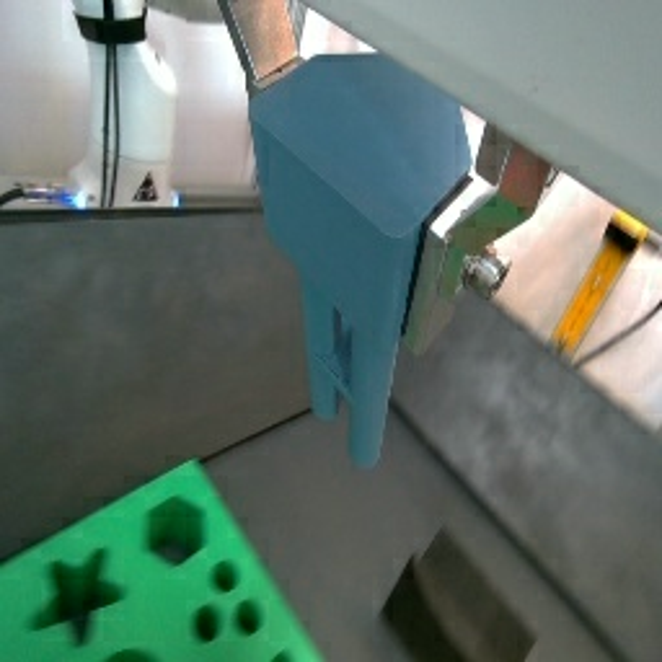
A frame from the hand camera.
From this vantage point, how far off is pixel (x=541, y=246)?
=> The depth is 0.675 m.
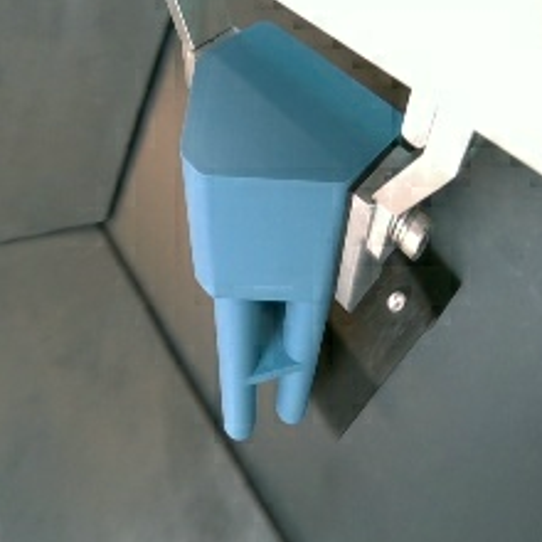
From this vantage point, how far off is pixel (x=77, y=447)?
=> The depth is 0.361 m.
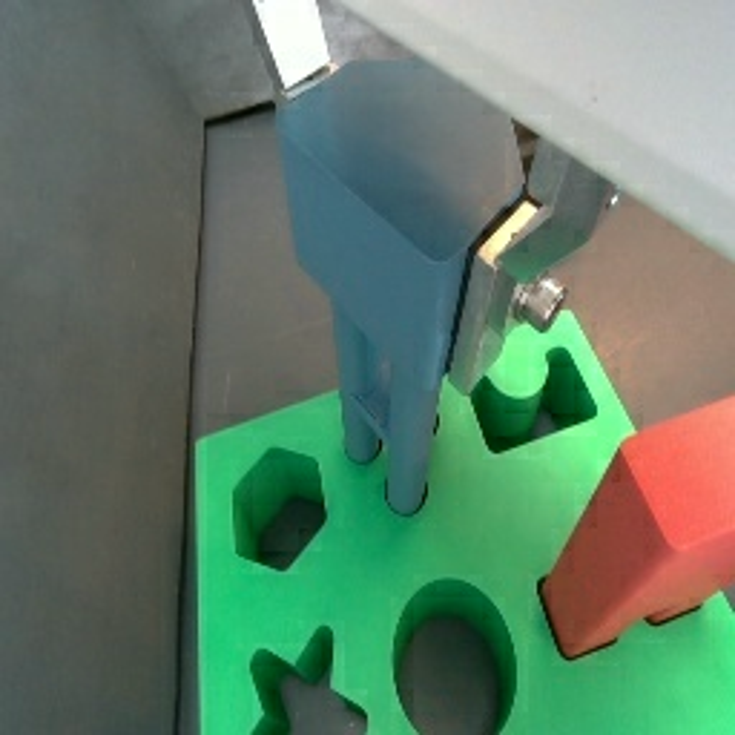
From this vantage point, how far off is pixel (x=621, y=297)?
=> The depth is 0.331 m.
